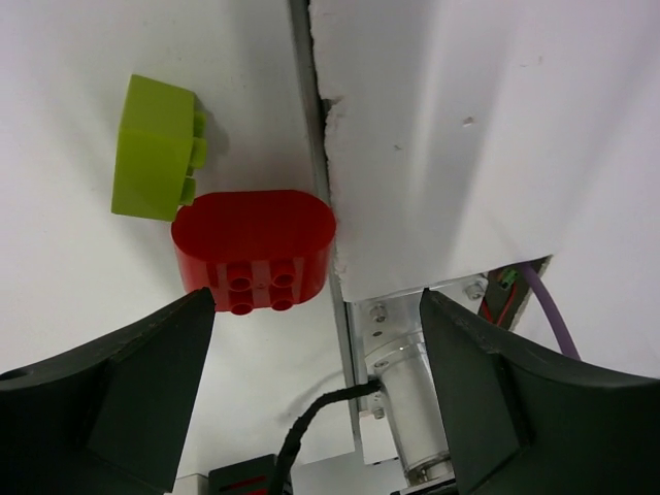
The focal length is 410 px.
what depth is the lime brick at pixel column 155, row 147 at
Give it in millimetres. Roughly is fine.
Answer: 113
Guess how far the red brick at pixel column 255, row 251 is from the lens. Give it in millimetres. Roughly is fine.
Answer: 148
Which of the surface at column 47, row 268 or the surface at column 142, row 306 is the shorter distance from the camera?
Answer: surface at column 47, row 268
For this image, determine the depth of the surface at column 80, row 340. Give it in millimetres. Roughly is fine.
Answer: 220
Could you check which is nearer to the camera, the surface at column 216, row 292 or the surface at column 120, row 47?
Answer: surface at column 120, row 47
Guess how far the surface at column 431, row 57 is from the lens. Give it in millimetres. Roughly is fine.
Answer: 135
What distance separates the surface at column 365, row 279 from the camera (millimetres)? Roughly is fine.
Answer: 222
